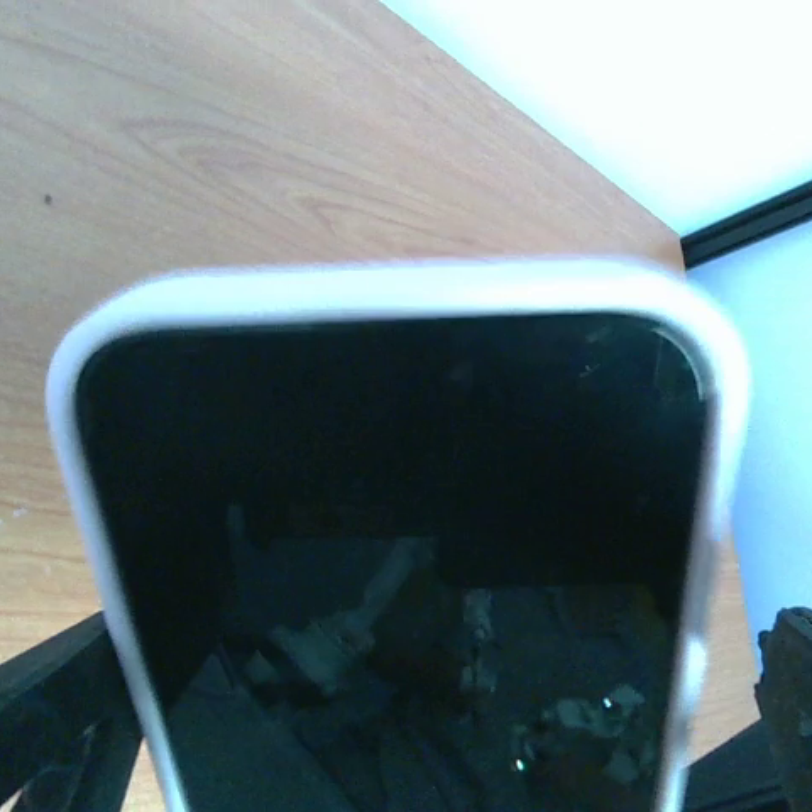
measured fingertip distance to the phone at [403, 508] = 3 centimeters
